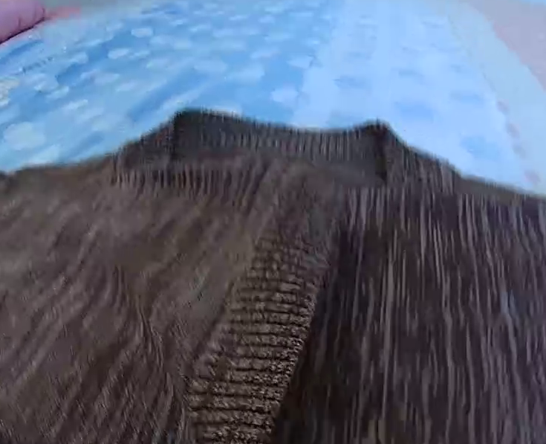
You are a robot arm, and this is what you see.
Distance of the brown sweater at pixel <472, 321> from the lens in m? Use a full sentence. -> The camera sees the brown sweater at pixel <472, 321> at a depth of 0.149 m.
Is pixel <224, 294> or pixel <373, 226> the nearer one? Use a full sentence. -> Out of pixel <224, 294> and pixel <373, 226>, closest to the camera is pixel <224, 294>.
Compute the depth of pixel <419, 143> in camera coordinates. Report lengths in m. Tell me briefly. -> The distance from the camera to pixel <419, 143> is 0.275 m.
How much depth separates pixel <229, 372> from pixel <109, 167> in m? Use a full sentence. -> Compared with pixel <229, 372>, pixel <109, 167> is farther from the lens by 0.129 m.
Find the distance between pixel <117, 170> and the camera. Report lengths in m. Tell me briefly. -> The depth of pixel <117, 170> is 0.253 m.
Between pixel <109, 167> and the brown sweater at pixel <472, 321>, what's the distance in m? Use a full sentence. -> The segment joining pixel <109, 167> and the brown sweater at pixel <472, 321> has a length of 0.209 m.
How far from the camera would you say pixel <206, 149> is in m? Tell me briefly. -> From the lens, pixel <206, 149> is about 0.259 m away.
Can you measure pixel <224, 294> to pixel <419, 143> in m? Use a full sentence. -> A straight line from pixel <224, 294> to pixel <419, 143> would be 0.177 m long.
